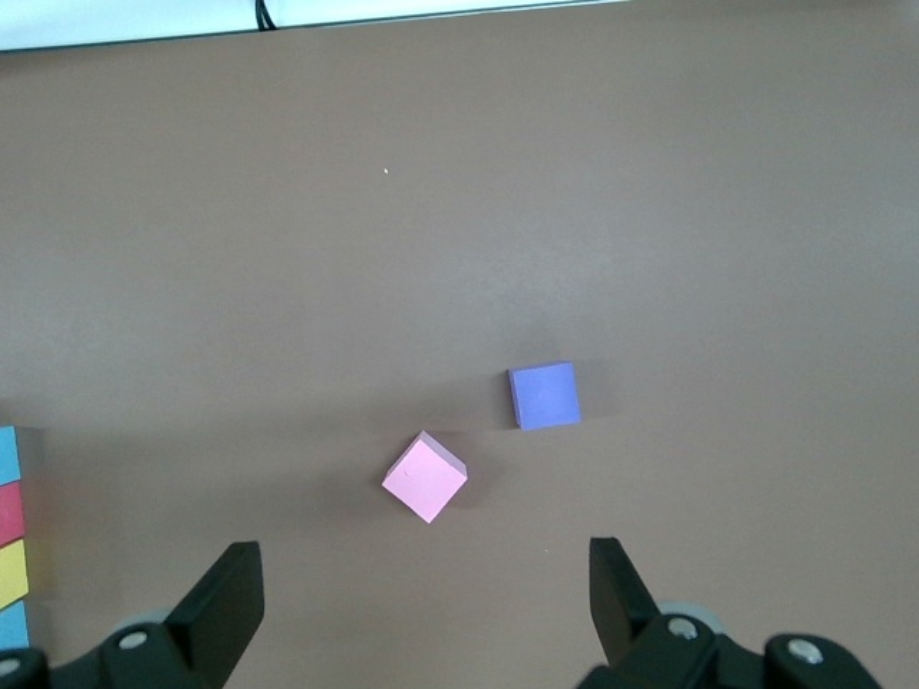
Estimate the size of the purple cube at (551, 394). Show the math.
Actual span ≈ 6.2 cm
Endpoints: (514, 400), (576, 391)
Span in pixels = √((576 − 514)² + (400 − 391)²) = 63 px
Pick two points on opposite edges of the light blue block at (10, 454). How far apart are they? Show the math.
Actual span ≈ 5.9 cm
Endpoints: (10, 427), (10, 481)
Span in pixels = 481 − 427 = 54 px
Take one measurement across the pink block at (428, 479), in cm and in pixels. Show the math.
Actual span ≈ 6.3 cm
Endpoints: (401, 457), (450, 497)
Span in pixels = √((450 − 401)² + (497 − 457)²) = 63 px
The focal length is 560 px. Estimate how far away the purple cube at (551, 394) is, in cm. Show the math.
Depth = focal length × actual span ÷ span in pixels = 560 × 6.2 ÷ 63 = 55.1 cm
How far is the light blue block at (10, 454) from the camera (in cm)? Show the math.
Depth = focal length × actual span ÷ span in pixels = 560 × 5.9 ÷ 54 = 61.2 cm
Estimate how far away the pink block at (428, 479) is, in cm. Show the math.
Depth = focal length × actual span ÷ span in pixels = 560 × 6.3 ÷ 63 = 56.0 cm
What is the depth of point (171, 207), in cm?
59.9
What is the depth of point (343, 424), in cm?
60.6
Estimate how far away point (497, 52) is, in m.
0.600
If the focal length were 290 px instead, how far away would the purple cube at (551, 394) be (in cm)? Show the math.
Depth = focal length × actual span ÷ span in pixels = 290 × 6.2 ÷ 63 = 28.5 cm
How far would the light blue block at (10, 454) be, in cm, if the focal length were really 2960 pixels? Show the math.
Depth = focal length × actual span ÷ span in pixels = 2960 × 5.9 ÷ 54 = 323.4 cm
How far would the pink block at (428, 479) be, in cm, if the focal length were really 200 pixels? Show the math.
Depth = focal length × actual span ÷ span in pixels = 200 × 6.3 ÷ 63 = 20.0 cm
